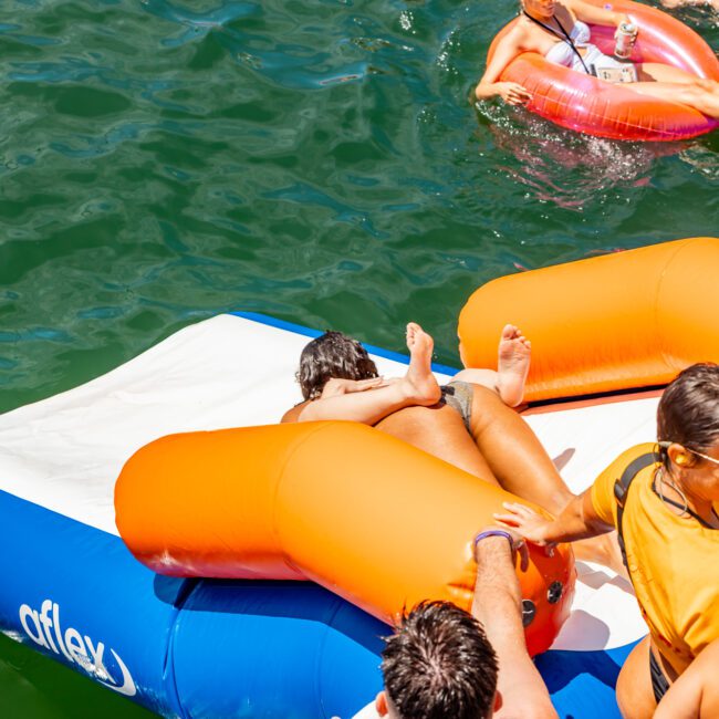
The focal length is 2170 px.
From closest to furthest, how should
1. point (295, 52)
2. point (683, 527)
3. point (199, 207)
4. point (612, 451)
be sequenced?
1. point (683, 527)
2. point (612, 451)
3. point (199, 207)
4. point (295, 52)

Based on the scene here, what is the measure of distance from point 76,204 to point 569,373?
4641 mm

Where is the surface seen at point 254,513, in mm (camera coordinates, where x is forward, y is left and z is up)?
(5703, 274, -405)

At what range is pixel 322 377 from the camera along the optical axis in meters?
6.98

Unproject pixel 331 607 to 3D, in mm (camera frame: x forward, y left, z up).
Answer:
(5844, 76, -668)

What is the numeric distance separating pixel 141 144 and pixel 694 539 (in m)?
8.15

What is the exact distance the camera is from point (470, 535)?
16.8ft

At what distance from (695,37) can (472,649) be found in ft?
30.9

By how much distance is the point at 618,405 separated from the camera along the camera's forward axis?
7570mm

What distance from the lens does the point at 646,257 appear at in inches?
291

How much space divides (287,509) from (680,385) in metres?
1.40

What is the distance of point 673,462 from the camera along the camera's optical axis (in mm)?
4574

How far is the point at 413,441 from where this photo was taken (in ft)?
21.1

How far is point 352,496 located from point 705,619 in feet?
3.85

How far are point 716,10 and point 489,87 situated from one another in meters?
2.88

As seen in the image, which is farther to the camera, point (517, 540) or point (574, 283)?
point (574, 283)

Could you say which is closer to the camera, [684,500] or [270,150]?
[684,500]

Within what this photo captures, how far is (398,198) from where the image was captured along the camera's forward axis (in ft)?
38.9

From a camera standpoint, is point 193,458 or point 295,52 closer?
point 193,458

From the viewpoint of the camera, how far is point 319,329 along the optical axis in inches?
408

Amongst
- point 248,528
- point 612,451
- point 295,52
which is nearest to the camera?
point 248,528

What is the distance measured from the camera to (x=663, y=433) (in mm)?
4629

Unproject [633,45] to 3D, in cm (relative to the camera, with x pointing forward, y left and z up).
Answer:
(1270, -160, 183)
